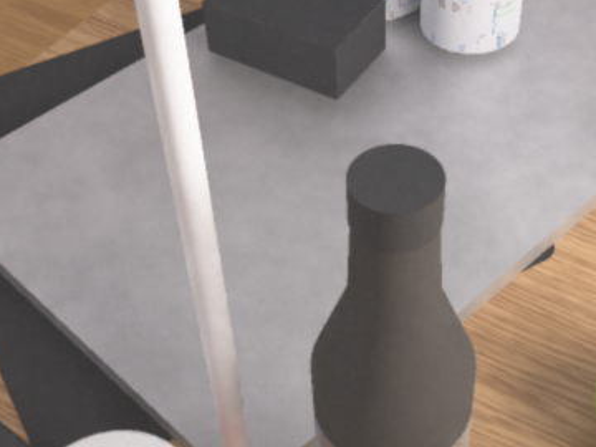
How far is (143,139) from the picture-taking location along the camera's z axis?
2.194 feet

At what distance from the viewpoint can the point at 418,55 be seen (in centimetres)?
71.2

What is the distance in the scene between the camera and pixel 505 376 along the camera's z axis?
55.0 cm

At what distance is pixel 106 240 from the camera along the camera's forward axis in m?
0.613

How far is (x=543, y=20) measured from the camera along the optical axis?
2.398 ft

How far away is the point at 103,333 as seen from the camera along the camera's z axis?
568 mm

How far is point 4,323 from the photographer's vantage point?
1.946ft

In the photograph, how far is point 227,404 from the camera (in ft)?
1.430

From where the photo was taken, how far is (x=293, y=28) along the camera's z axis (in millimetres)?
671
